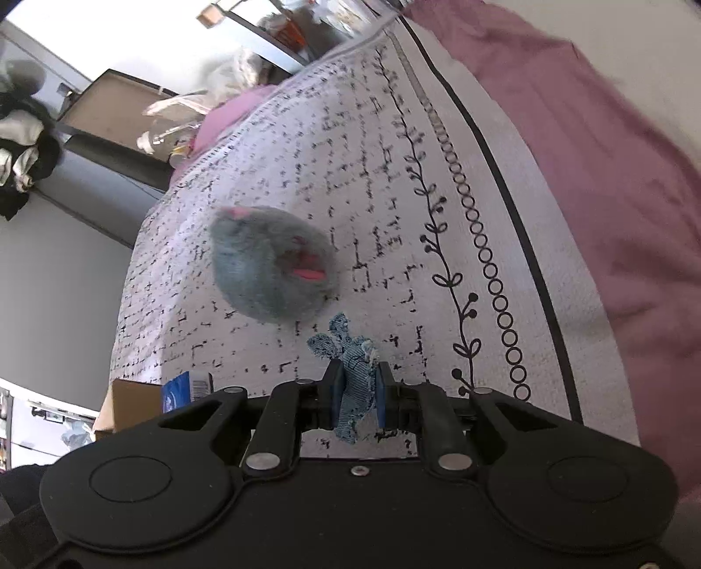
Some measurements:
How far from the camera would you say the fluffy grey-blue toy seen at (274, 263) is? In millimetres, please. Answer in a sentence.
The fluffy grey-blue toy seen at (274, 263) sits 211 millimetres from the camera.
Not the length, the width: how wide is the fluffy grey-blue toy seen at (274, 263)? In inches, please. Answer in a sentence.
The fluffy grey-blue toy seen at (274, 263) has a width of 3.5 inches.
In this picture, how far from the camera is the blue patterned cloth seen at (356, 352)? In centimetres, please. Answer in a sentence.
The distance from the camera to the blue patterned cloth seen at (356, 352) is 13.7 centimetres.
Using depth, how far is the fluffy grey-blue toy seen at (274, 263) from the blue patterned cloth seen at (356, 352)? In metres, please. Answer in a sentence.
Measured in 3D, the distance from the fluffy grey-blue toy seen at (274, 263) to the blue patterned cloth seen at (356, 352) is 0.102 metres.
